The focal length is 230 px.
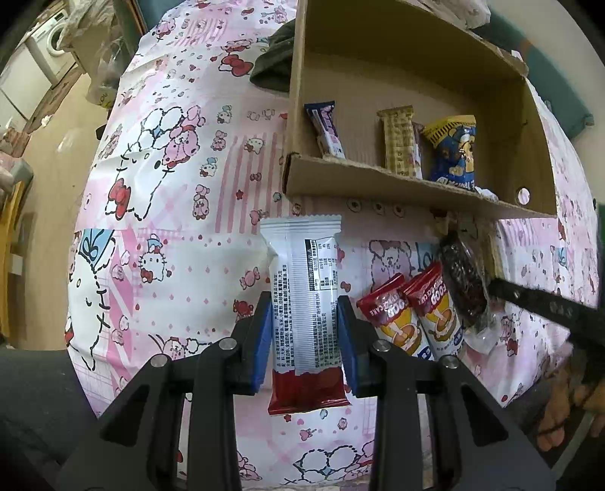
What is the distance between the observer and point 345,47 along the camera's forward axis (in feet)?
0.60

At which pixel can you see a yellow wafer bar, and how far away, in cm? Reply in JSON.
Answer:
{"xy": [399, 140], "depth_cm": 19.1}

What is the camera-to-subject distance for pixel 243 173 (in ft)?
0.62

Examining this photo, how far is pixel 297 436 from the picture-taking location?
0.13m

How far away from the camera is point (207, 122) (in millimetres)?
200

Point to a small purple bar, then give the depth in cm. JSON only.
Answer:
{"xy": [327, 128], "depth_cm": 18.2}

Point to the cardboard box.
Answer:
(378, 181)

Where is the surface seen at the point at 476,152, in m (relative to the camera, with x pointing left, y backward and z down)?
(-0.223, -0.224, -0.117)

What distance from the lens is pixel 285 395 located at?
9.7cm

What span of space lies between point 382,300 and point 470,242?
14.2 centimetres

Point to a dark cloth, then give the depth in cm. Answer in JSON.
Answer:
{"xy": [274, 64], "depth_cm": 20.2}

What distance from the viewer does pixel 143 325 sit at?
5.73 inches

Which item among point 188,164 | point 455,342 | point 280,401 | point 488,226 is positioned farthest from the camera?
point 488,226

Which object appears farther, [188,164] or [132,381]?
[188,164]

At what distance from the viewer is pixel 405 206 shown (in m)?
0.21

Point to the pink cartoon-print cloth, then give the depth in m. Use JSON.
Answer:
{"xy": [170, 227], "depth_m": 0.167}

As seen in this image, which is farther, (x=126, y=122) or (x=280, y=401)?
(x=126, y=122)

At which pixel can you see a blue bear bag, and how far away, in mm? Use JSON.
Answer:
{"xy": [454, 151], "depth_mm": 181}

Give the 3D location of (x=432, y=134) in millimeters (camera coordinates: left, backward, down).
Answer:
(-135, -199, -114)

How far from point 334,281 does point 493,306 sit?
212mm

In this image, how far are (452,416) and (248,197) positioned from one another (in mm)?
189

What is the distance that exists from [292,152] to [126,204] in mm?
173

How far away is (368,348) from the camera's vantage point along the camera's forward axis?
0.07 metres
